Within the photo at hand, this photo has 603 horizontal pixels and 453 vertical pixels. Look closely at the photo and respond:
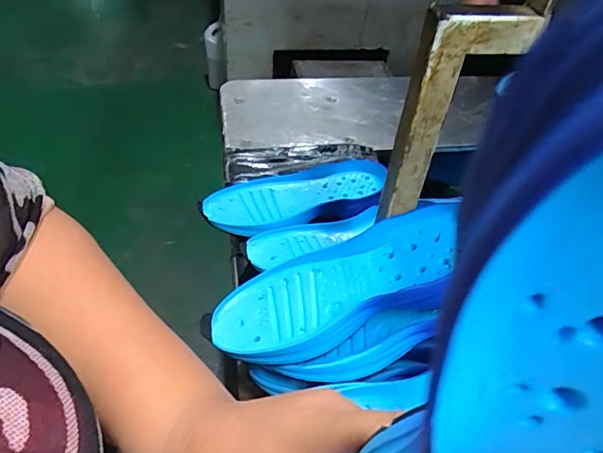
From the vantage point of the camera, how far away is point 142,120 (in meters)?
2.007

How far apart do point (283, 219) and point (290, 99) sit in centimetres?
33.3

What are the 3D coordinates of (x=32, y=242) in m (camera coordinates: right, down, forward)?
(-0.162, 0.010, 0.285)

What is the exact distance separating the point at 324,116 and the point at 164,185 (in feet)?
3.482

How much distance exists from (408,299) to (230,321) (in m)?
0.160

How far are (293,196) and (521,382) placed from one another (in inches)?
21.10

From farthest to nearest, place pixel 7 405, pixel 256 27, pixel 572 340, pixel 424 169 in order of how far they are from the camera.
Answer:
1. pixel 256 27
2. pixel 424 169
3. pixel 7 405
4. pixel 572 340

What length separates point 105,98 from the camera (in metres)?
2.103

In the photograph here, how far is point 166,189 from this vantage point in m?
1.719

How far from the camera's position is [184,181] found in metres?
1.685

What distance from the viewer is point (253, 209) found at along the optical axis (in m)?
0.601

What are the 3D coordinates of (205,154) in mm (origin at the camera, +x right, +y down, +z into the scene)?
(-366, -276, 1797)

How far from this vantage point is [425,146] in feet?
1.213

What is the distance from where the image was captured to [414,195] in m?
0.402

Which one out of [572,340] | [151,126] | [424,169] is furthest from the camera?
[151,126]

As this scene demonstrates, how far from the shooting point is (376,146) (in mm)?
761

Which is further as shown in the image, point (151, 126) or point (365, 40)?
point (151, 126)

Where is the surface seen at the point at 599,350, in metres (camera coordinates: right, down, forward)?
(0.055, 0.023, 0.087)

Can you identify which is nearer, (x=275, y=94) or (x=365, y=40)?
(x=275, y=94)

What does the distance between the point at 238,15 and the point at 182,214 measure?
2.256 feet

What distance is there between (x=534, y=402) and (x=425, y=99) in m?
0.274

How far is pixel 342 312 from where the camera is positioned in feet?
1.291
